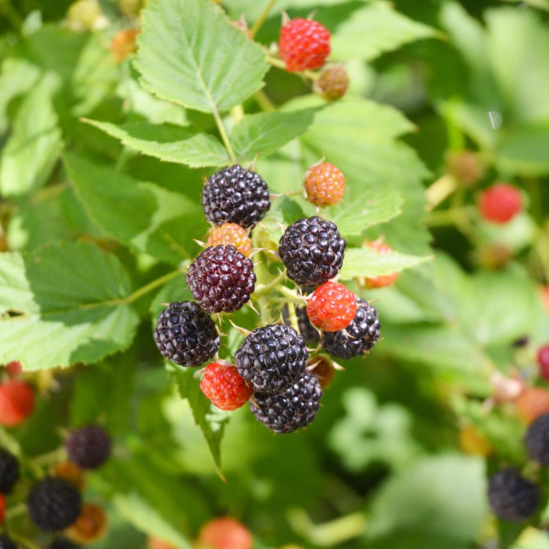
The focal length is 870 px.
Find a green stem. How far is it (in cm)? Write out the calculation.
Position in the image: (151, 286)
Opposite edges: (122, 302), (180, 270)
Apparent size = √((180 − 122)² + (302 − 270)²) = 66 px
Real size ≈ 1.4 cm
Depth = focal length × real size / apparent size = 870 × 1.4 / 66 = 18.5 cm
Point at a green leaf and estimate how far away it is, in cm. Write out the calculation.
Position in the image: (168, 143)
Opposite edges: (84, 121), (228, 156)
Apparent size = √((228 − 84)² + (156 − 121)²) = 148 px
Real size ≈ 2.7 cm
Depth = focal length × real size / apparent size = 870 × 2.7 / 148 = 15.9 cm
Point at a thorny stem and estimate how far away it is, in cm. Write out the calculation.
Position in the image: (224, 135)
Opposite edges: (214, 109), (234, 162)
Apparent size = √((234 − 214)² + (162 − 109)²) = 57 px
Real size ≈ 1.1 cm
Depth = focal length × real size / apparent size = 870 × 1.1 / 57 = 16.8 cm
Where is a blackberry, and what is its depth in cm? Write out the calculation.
Position in the image: (272, 357)
Opposite edges: (238, 372), (304, 343)
Apparent size = √((304 − 238)² + (372 − 343)²) = 72 px
Real size ≈ 1.2 cm
Depth = focal length × real size / apparent size = 870 × 1.2 / 72 = 14.5 cm
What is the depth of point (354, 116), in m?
0.214
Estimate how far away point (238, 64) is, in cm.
17.3
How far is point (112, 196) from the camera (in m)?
0.184
